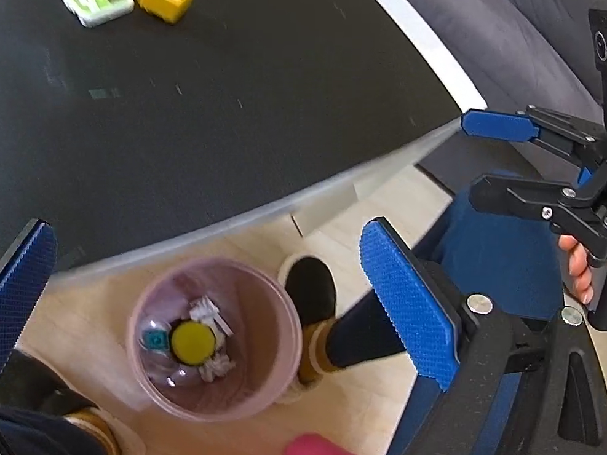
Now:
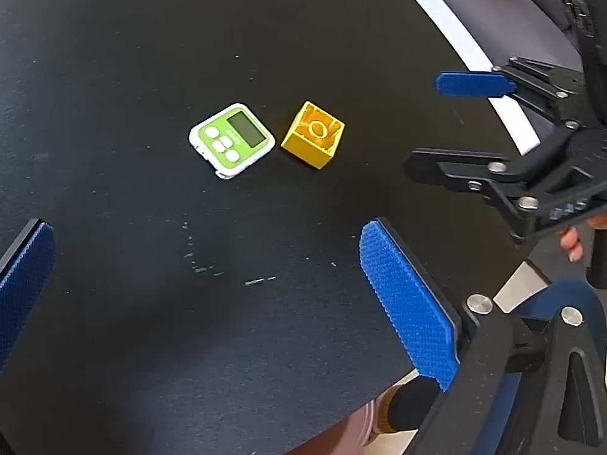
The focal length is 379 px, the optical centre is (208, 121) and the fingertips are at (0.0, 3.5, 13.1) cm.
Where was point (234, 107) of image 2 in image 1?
out of view
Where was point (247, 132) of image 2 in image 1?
out of view
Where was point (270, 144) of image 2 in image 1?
[129, 4]
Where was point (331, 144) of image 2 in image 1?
[184, 2]
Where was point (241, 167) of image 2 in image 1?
[102, 18]
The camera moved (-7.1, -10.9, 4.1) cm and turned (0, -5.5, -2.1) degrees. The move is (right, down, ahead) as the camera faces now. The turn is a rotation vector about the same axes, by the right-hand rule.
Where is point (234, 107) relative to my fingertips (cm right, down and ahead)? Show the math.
Match in image 1: out of view, so can't triangulate
Estimated depth ≈ 25.4 cm
Right of the camera = (x - centre x) · depth / focal length = (234 - 208) · 25.4 / 379 = 1.7 cm
Down from the camera = (y - centre y) · depth / focal length = (107 - 121) · 25.4 / 379 = -0.9 cm
From the fingertips = (right, down, depth) - fingertips = (1.7, -0.9, 25.4) - (0.0, 3.5, 13.1) = (1.7, -4.4, 12.3) cm
If I closed now, would that point be between the fingertips? no
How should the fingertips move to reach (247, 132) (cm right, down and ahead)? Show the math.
Match in image 1: out of view, so can't triangulate
Estimated depth ≈ 24.6 cm
Right of the camera = (x - centre x) · depth / focal length = (247 - 208) · 24.6 / 379 = 2.5 cm
Down from the camera = (y - centre y) · depth / focal length = (132 - 121) · 24.6 / 379 = 0.7 cm
From the fingertips = (right, down, depth) - fingertips = (2.5, 0.7, 24.6) - (0.0, 3.5, 13.1) = (2.5, -2.8, 11.5) cm
If I closed now, would that point be between the fingertips? no
